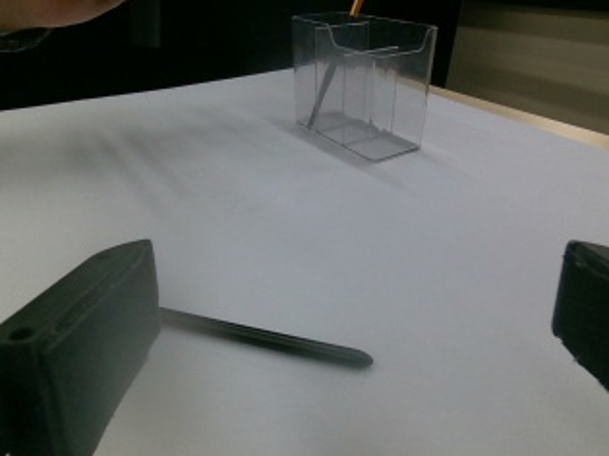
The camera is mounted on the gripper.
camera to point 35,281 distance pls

233 mm

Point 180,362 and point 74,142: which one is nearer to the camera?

point 180,362

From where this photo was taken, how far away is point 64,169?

353 mm

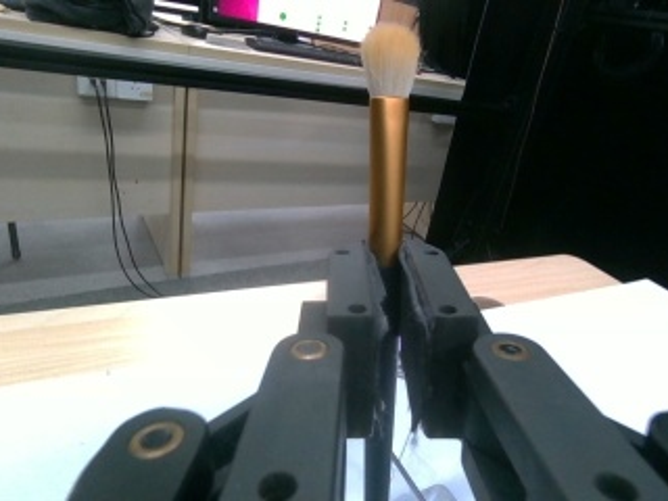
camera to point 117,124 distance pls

1209 mm

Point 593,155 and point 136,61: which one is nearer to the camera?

point 136,61

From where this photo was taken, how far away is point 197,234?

1759 mm

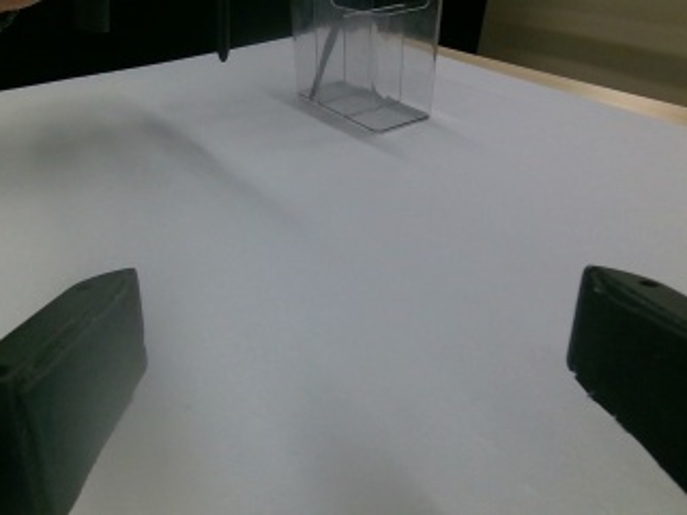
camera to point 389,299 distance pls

215 mm

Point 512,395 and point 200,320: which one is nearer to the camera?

point 512,395

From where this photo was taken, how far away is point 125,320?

72 mm

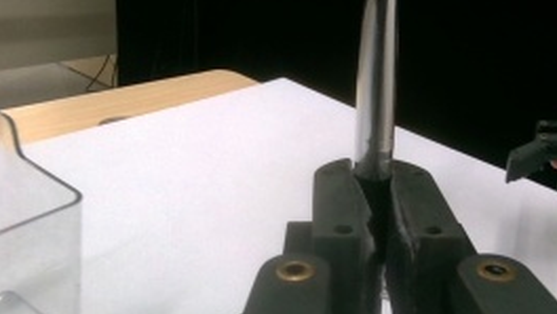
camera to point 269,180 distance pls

395 mm

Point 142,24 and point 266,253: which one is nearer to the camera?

point 266,253

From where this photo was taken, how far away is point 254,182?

388 mm

